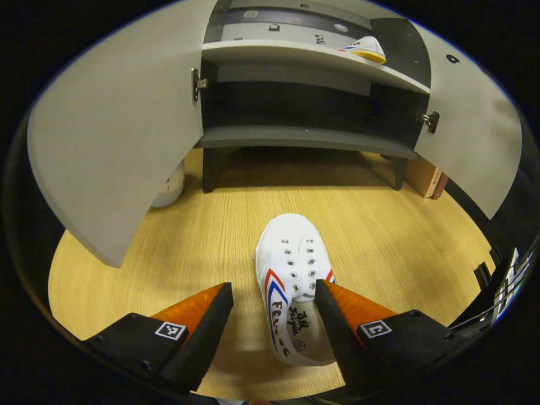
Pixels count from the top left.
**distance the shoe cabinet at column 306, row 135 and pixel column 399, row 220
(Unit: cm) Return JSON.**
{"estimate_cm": 29.2}

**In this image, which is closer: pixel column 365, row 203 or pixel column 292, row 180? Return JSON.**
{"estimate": "pixel column 365, row 203"}

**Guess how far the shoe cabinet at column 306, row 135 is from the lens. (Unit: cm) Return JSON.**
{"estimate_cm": 33.1}

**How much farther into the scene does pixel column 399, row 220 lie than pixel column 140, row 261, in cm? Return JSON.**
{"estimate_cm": 10.5}

